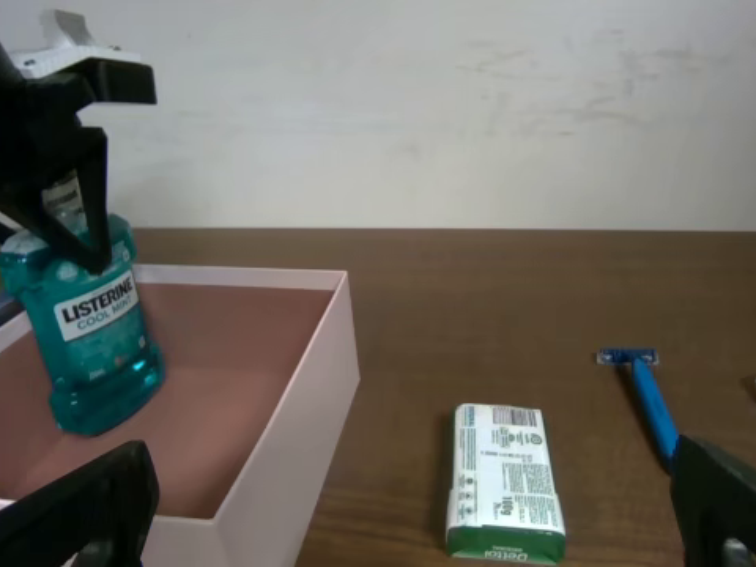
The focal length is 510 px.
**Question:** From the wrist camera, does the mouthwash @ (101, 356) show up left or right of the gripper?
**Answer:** Looks like left.

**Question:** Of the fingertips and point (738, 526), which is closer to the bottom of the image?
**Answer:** Point (738, 526) is nearer the bottom of the image than the fingertips.

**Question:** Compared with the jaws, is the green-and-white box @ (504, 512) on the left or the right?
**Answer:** The green-and-white box? right.

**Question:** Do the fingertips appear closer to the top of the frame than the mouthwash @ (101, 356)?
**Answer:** No.

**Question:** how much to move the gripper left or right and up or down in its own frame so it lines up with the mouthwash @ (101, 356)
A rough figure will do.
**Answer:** In gripper coordinates, pointing the fingers straight at the mouthwash @ (101, 356) calls for a shift of 19 cm to the left and 10 cm down.

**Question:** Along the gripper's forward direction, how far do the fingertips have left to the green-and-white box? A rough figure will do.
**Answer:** Approximately 11 cm.

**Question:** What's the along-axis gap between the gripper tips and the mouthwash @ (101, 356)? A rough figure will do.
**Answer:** Around 19 cm to go.

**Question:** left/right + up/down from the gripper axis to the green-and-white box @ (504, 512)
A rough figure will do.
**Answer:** Move 5 cm to the right and 13 cm down.

